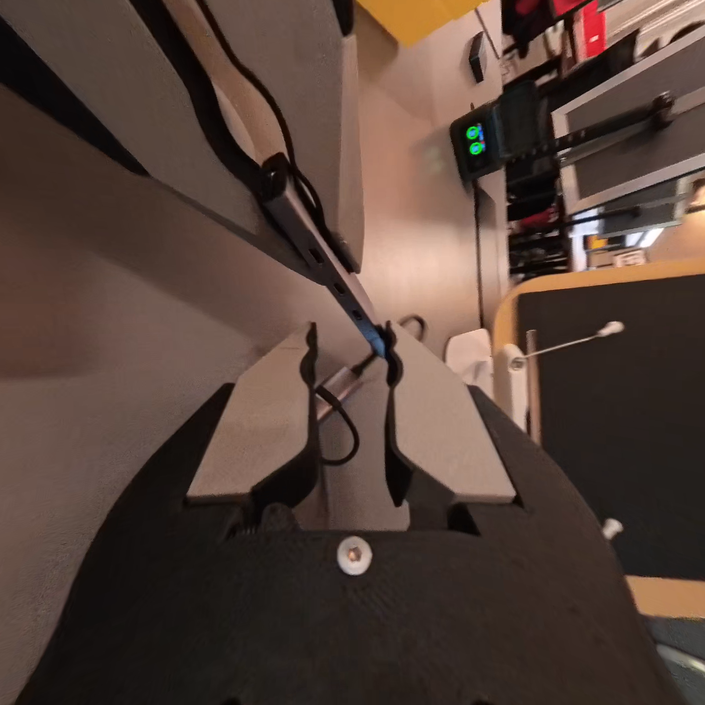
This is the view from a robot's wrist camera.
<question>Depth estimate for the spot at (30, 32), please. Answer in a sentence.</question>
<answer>It's about 62 mm away.</answer>
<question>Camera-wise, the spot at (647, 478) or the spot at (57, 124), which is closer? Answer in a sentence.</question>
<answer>It's the spot at (57, 124).</answer>
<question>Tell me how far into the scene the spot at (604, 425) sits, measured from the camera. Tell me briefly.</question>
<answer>About 276 mm from the camera.</answer>
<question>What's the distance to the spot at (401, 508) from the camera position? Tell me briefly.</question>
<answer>Around 293 mm.</answer>
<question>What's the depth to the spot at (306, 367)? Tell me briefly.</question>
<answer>About 104 mm.</answer>
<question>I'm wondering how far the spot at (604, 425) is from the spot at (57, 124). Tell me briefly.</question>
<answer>~416 mm</answer>
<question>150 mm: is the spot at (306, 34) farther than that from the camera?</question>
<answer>No.</answer>
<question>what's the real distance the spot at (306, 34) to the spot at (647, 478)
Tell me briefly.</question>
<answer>Best guess: 402 mm.</answer>
